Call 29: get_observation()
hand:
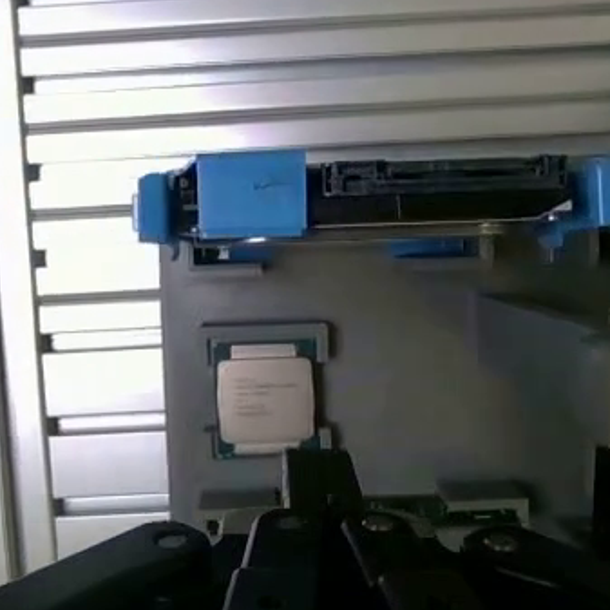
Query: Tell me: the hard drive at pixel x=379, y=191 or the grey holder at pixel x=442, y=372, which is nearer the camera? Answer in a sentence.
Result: Between the grey holder at pixel x=442, y=372 and the hard drive at pixel x=379, y=191, the nearer to the camera turns out to be the hard drive.
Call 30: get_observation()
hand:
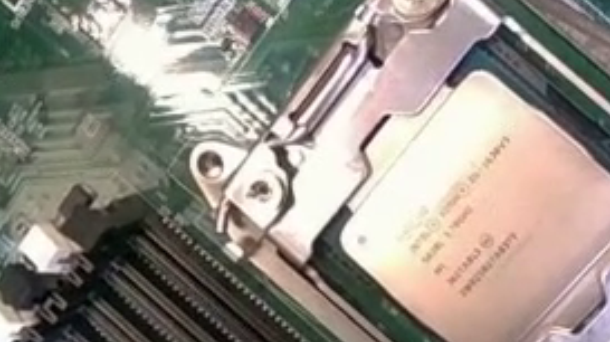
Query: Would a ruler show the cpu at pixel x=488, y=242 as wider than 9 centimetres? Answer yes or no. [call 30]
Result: no
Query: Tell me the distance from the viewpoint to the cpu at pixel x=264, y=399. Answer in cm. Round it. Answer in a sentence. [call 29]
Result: The estimated depth of the cpu at pixel x=264, y=399 from the camera is 31 centimetres.
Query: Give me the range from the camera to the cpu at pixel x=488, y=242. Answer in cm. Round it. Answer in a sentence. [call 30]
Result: The cpu at pixel x=488, y=242 has a depth from the camera of 16 centimetres.
